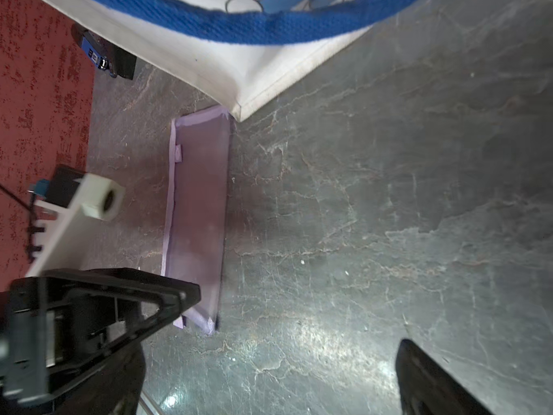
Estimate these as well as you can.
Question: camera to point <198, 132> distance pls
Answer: 33.5 centimeters

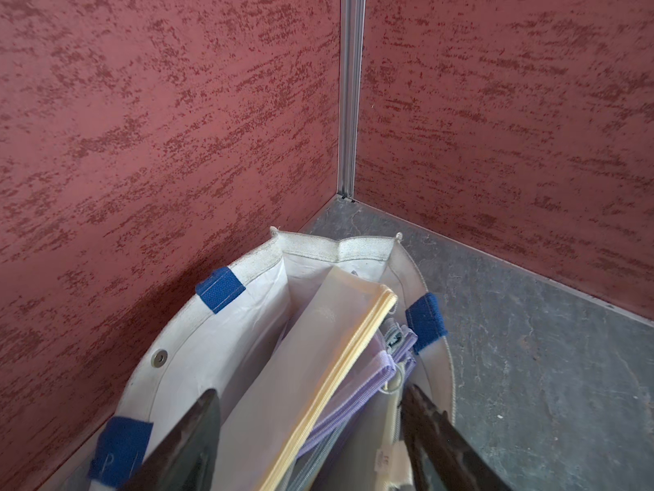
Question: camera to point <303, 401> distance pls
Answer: 20.0 centimeters

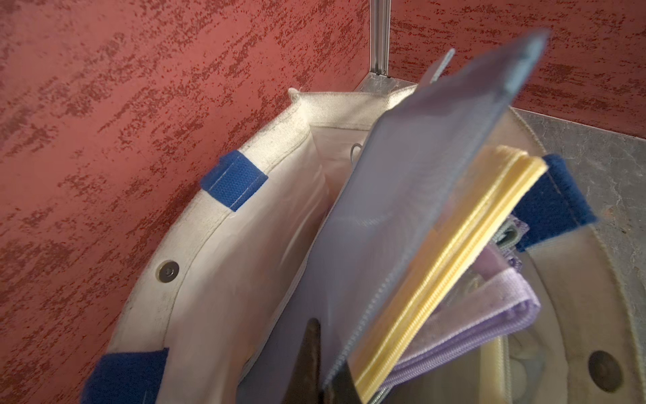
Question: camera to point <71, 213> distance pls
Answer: 22.1 centimeters

